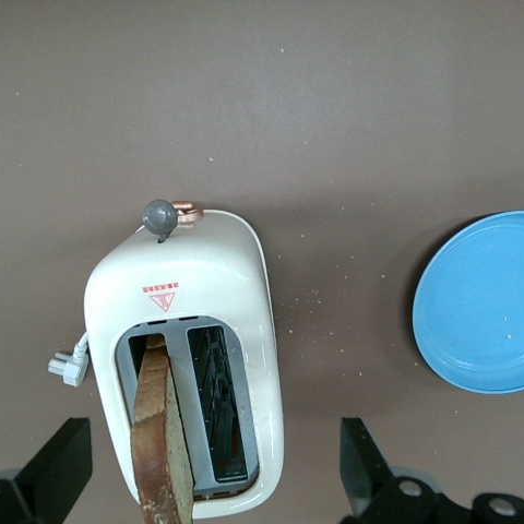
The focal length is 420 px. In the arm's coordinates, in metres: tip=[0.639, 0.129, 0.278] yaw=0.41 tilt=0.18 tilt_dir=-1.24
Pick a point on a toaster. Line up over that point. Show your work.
Toaster: at (188, 283)
Going straight down, the gripper lands at: (230, 309)
Offset right in the image: about -0.027 m
Offset up in the image: about 0.019 m
Image right, in the arm's axes = (cos(yaw), sin(yaw)) = (cos(0.41), sin(0.41)) = (0.917, 0.399)
Image up, in the arm's axes = (-sin(yaw), cos(yaw)) = (-0.399, 0.917)
Move = offset right * image right + offset up * image up = -0.027 * (0.917, 0.399) + 0.019 * (-0.399, 0.917) = (-0.032, 0.007) m
Target = tip + move = (0.639, 0.129) + (-0.032, 0.007) = (0.607, 0.136) m
Length of the move = sqrt((-0.032)^2 + 0.007^2) = 0.033 m
Lined up before moving (within 0.02 m)? 0.033 >= 0.02, so no
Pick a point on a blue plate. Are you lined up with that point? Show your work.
Blue plate: at (500, 308)
Going straight down, the gripper lands at: (230, 309)
Offset right in the image: about 0.283 m
Offset up in the image: about -0.067 m
Image right, in the arm's axes = (cos(yaw), sin(yaw)) = (cos(0.41), sin(0.41)) = (0.917, 0.399)
Image up, in the arm's axes = (-sin(yaw), cos(yaw)) = (-0.399, 0.917)
Move = offset right * image right + offset up * image up = 0.283 * (0.917, 0.399) + (-0.067) * (-0.399, 0.917) = (0.286, 0.051) m
Target = tip + move = (0.639, 0.129) + (0.286, 0.051) = (0.925, 0.180) m
Length of the move = sqrt(0.286^2 + 0.051^2) = 0.291 m
Lined up (within 0.02 m)? 0.291 >= 0.02, so no
